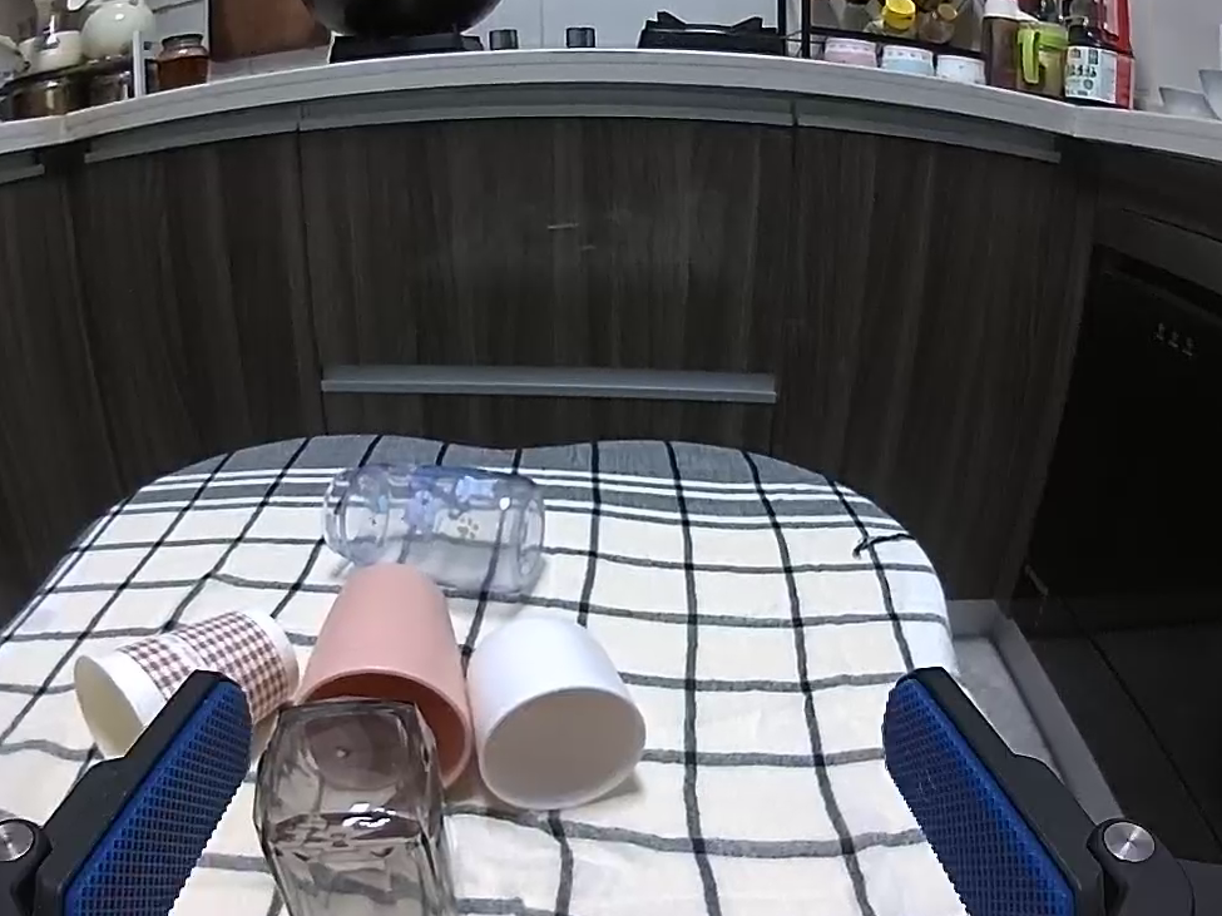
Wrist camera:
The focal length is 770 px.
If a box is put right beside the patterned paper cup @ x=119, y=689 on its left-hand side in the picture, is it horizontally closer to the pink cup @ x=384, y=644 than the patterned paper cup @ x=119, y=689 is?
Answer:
No.
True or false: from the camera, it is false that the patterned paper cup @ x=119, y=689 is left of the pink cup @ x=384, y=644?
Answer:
False.
